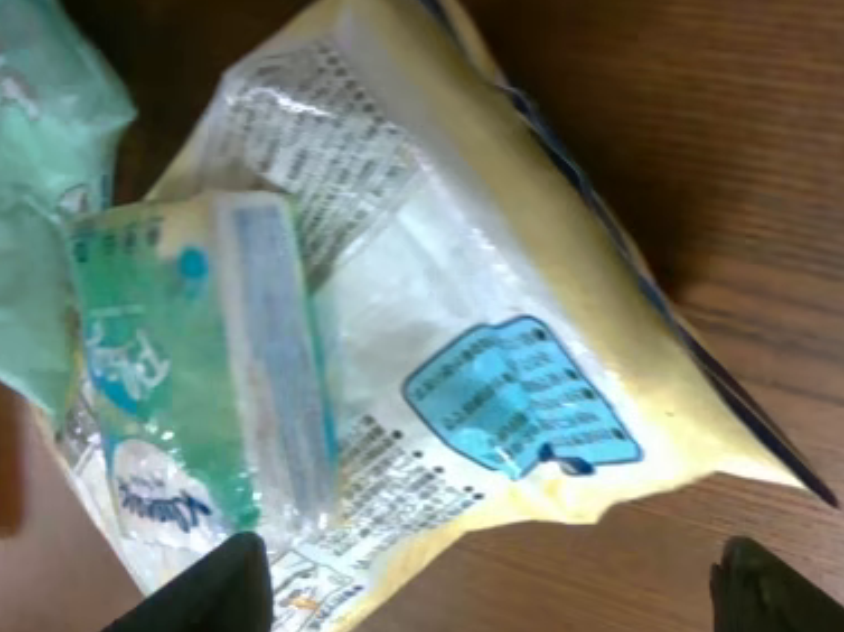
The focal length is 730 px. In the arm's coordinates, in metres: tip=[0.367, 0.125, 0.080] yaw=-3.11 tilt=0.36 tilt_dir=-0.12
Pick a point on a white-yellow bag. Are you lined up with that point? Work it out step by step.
White-yellow bag: at (536, 402)
Going straight down, the gripper lands at: (572, 415)
Gap right in the image ~ -0.008 m
Gap up in the image ~ 0.000 m
Image right, in the arm's axes = (cos(yaw), sin(yaw)) = (cos(-3.11), sin(-3.11)) = (-1.000, -0.032)
Image up, in the arm's axes = (-sin(yaw), cos(yaw)) = (0.032, -1.000)
Move = gap right * image right + gap up * image up = -0.008 * (-1.000, -0.032) + 0.000 * (0.032, -1.000) = (0.008, 0.000) m
New position = tip + move = (0.367, 0.125) + (0.008, 0.000) = (0.375, 0.125) m
Length of the move = sqrt(0.008**2 + 0.000**2) = 0.008 m
Lined up (within 0.02 m)? 0.008 < 0.02, so yes
